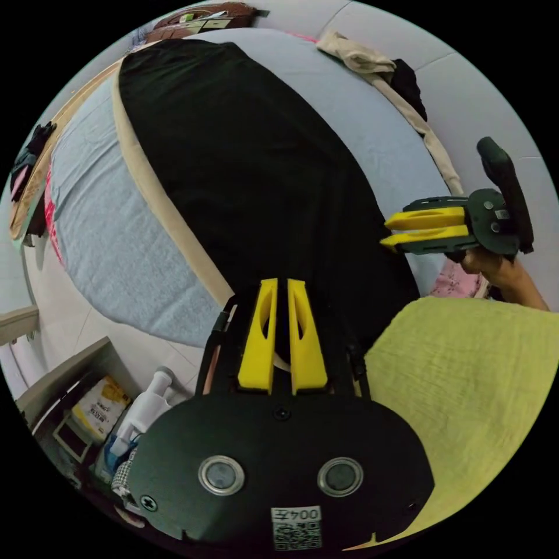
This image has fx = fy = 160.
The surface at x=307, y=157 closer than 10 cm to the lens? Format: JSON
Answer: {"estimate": false}
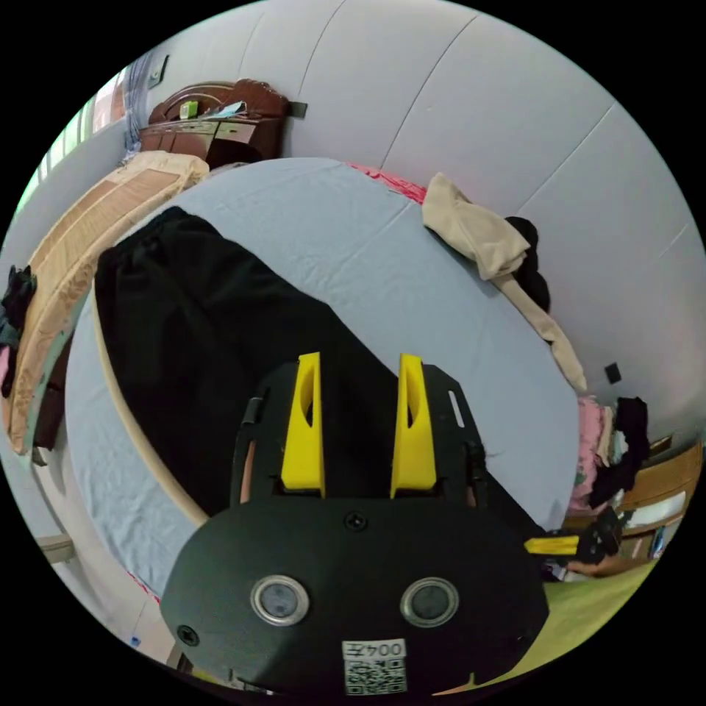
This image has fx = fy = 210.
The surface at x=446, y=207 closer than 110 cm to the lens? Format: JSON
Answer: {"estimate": true}
